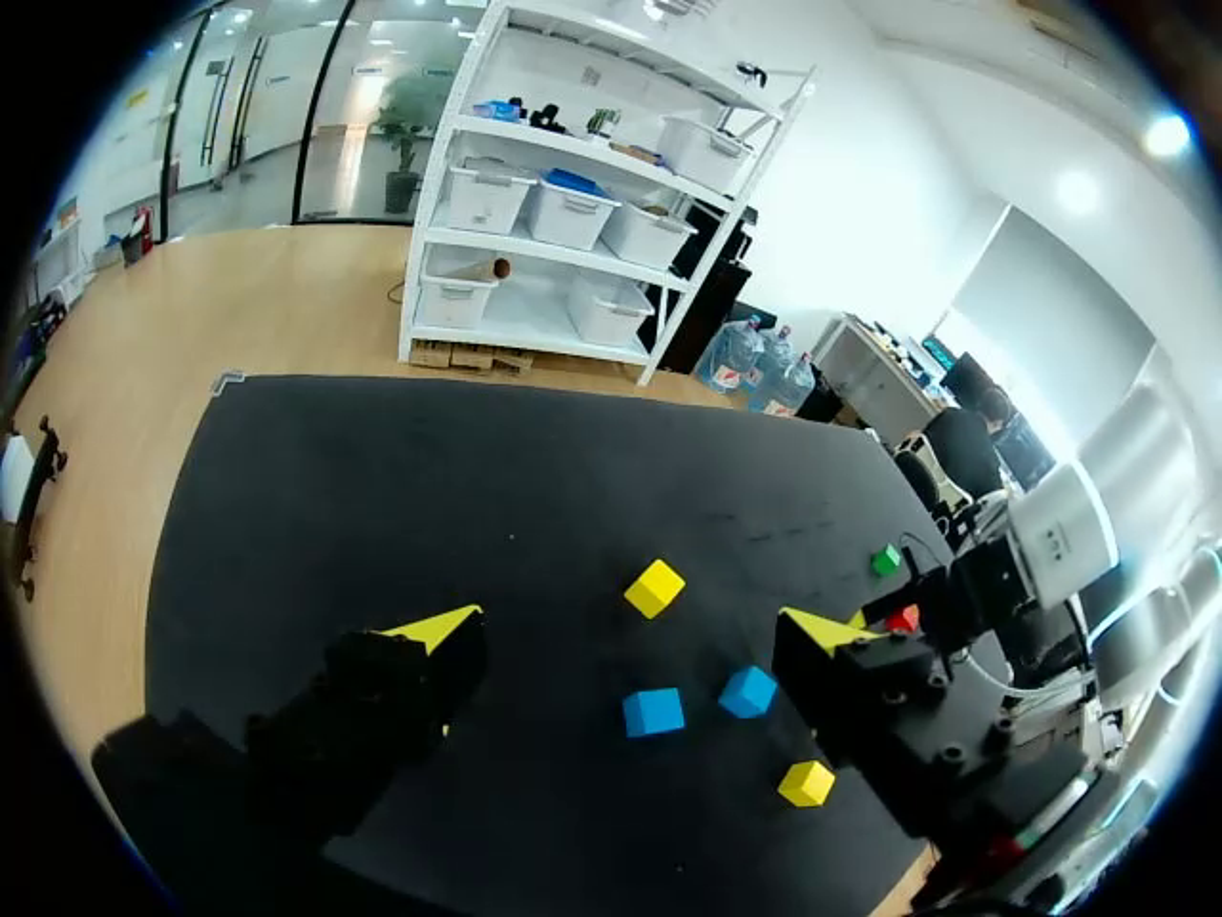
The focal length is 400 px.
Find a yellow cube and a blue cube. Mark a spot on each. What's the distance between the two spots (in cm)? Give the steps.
Yellow cube: pixel (659, 583), depth ≈ 29.5 cm
Blue cube: pixel (749, 696), depth ≈ 25.5 cm
Gap across the image ≈ 10.6 cm
Depth gap = 29.5 − 25.5 = 4.0 cm
Distance = √(gap across the image² + depth gap²) = √(10.6² + 4.0²) = 11.3 cm
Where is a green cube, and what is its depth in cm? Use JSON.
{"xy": [884, 562], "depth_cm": 46.7}
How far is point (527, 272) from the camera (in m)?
1.70
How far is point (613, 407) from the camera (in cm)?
47.0
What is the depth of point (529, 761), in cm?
19.7
